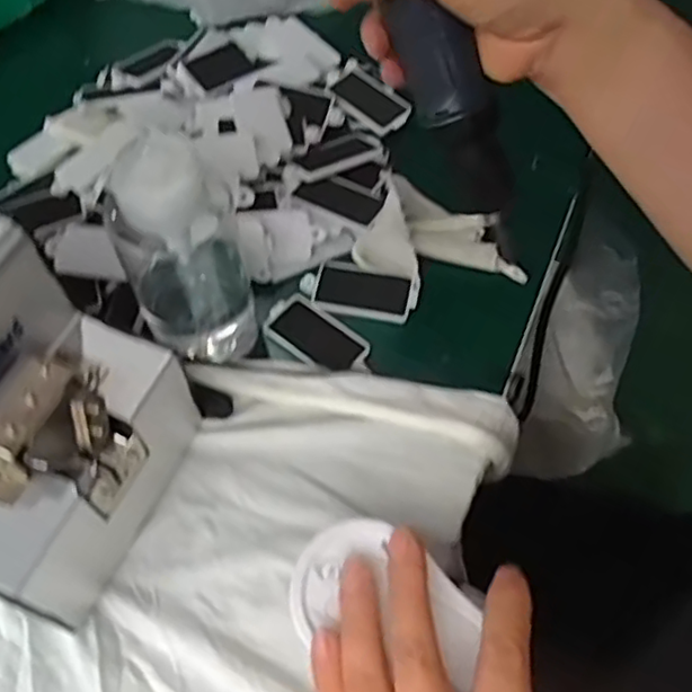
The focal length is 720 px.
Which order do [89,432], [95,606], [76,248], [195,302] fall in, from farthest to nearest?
[76,248] → [195,302] → [95,606] → [89,432]

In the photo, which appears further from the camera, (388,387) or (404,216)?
(404,216)

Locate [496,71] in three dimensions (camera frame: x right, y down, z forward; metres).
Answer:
(0.073, -0.133, 0.350)

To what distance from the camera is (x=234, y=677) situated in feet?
1.106

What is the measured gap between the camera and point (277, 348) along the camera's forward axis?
432mm

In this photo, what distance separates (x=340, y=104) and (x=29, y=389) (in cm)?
30.8

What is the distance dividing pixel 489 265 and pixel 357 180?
103 mm

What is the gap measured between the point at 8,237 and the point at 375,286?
0.218m

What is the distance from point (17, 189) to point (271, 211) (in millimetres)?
174

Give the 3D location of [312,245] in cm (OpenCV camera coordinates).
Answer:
(-2.1, -6.3, 45.2)

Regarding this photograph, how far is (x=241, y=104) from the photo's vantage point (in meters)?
0.490

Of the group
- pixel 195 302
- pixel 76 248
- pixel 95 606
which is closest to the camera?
pixel 95 606

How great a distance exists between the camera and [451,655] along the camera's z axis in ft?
0.972

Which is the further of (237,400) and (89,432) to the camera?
(237,400)

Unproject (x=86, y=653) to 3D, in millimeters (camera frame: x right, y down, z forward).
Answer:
(-124, 146, 342)

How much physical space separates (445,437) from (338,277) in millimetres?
123

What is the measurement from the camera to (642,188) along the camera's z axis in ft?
1.193

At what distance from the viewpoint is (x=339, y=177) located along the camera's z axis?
470 millimetres

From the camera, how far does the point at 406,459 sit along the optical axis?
0.392 m

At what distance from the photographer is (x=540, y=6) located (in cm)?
30.8

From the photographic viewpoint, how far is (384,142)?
50.6 centimetres

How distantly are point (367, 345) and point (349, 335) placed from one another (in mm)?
13

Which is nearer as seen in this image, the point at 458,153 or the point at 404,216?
the point at 458,153
